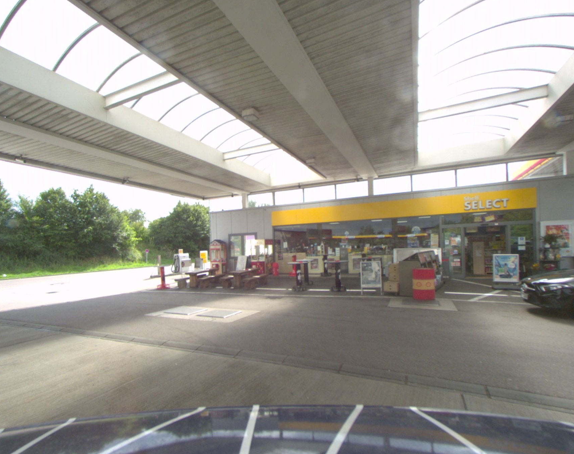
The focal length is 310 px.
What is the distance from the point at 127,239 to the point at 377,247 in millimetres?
27144

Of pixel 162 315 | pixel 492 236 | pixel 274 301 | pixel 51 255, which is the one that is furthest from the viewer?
pixel 51 255

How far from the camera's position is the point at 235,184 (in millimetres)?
15729

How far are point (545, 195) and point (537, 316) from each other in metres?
7.55

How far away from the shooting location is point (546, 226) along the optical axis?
12.9m

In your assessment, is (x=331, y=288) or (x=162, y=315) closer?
(x=162, y=315)

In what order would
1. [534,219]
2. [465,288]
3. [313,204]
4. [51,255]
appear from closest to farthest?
[465,288] → [534,219] → [313,204] → [51,255]

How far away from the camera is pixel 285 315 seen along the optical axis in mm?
8045

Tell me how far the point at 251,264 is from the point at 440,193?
983 cm

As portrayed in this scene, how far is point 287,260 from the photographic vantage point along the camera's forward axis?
17.1m

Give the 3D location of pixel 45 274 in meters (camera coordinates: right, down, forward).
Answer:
(-19.75, 3.85, 22.82)

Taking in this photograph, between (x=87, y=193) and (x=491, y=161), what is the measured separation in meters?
33.4

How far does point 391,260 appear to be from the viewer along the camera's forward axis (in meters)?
15.2

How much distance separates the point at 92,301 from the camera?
11.4m

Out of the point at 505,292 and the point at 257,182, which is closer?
the point at 505,292

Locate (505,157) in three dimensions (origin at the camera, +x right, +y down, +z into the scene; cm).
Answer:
(842, -266, 1322)

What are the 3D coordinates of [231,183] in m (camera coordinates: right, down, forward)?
(-2.85, -2.15, 15.17)

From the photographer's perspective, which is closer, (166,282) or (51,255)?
(166,282)

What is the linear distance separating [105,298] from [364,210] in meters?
12.7

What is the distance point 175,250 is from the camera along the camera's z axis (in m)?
40.1

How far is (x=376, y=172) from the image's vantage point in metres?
14.6

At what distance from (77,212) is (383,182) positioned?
2810cm

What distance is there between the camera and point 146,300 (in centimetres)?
1113
